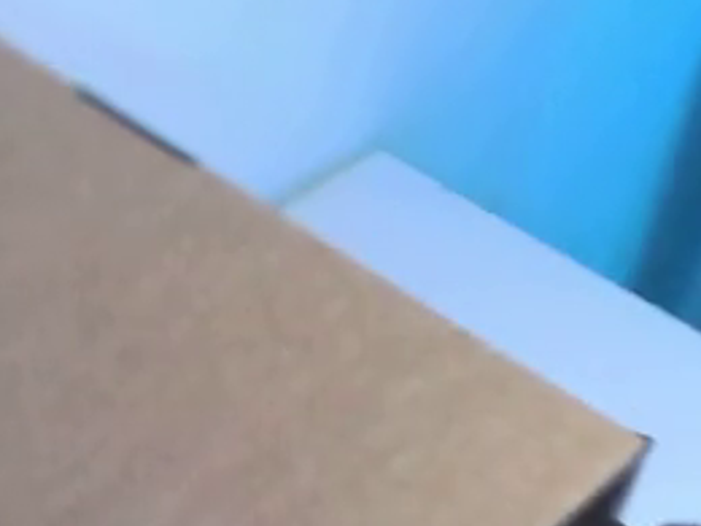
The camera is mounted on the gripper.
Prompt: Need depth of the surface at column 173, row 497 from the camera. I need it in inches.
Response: It's 14.9 in away.

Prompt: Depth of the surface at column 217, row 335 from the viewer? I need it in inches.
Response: Estimated at 16.6 in.

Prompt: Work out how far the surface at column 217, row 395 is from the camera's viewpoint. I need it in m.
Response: 0.406 m from the camera.

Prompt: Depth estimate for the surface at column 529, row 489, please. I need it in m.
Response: 0.398 m, roughly.

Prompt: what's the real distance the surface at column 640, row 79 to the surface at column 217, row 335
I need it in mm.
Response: approx 880 mm

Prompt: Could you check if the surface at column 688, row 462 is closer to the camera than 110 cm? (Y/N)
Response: Y.

